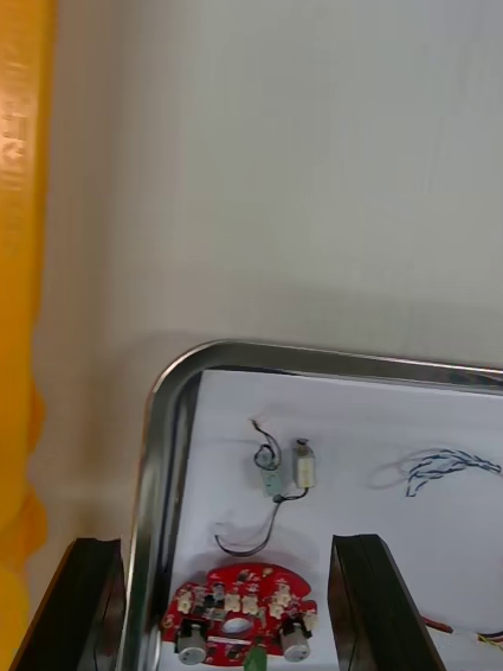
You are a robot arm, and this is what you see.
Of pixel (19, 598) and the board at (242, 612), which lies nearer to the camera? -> The closer one is pixel (19, 598).
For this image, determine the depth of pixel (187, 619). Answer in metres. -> Maybe 0.271 m.
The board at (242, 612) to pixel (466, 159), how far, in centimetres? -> approx 29.1 cm
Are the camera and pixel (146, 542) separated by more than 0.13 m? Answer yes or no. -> yes
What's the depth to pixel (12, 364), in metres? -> 0.167 m from the camera.
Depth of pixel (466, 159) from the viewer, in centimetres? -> It's roughly 25.7 cm from the lens.
